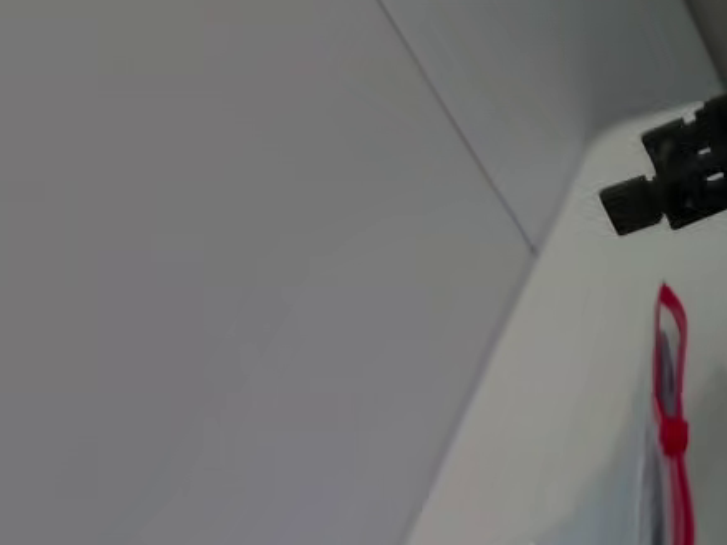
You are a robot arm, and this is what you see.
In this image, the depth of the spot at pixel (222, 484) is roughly 0.468 m.
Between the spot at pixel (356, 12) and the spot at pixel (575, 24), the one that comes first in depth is the spot at pixel (356, 12).
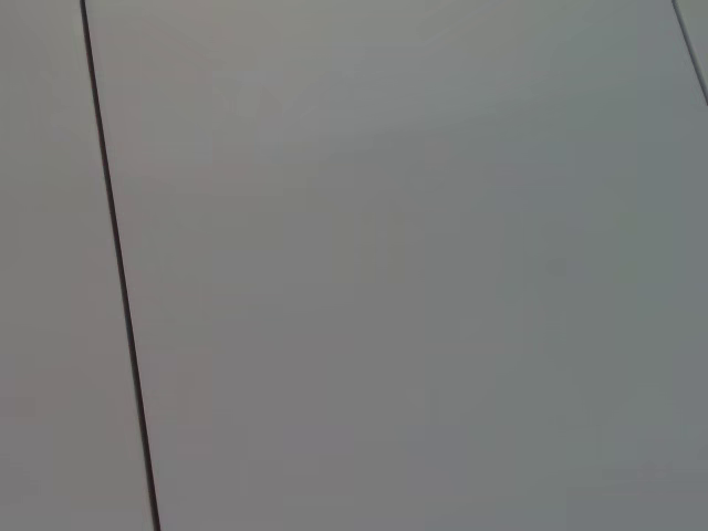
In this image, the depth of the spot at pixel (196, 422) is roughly 0.348 m.
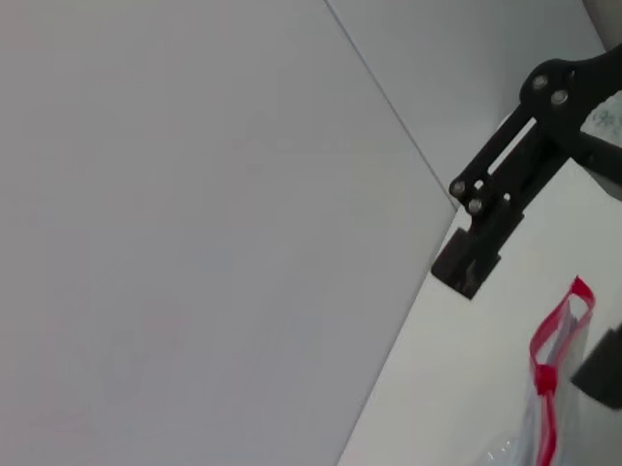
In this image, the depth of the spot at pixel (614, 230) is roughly 0.547 m.
